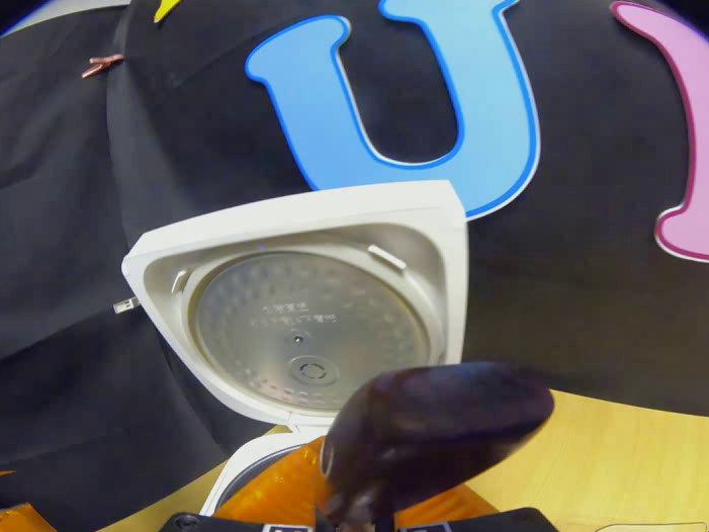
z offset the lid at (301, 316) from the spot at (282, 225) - 4.5 centimetres.
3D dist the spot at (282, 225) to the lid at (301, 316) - 7.5 centimetres.
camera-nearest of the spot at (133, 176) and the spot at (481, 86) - The spot at (481, 86).
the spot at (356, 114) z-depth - 28.4 centimetres.
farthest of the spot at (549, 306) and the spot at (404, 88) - The spot at (549, 306).
